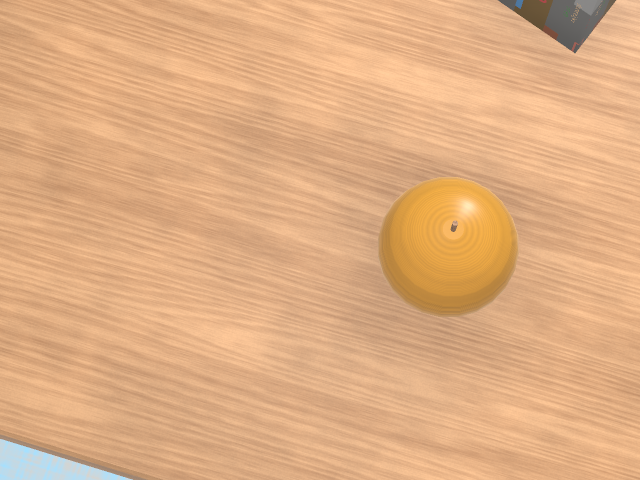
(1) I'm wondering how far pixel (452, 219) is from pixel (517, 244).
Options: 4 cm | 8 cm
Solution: 4 cm
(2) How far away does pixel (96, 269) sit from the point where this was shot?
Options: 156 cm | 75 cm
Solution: 75 cm
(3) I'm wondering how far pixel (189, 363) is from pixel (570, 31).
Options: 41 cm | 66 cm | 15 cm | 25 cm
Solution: 25 cm
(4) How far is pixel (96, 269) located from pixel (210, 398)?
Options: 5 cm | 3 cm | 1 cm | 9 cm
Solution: 9 cm
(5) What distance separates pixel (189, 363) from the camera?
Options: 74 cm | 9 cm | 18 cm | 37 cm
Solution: 74 cm
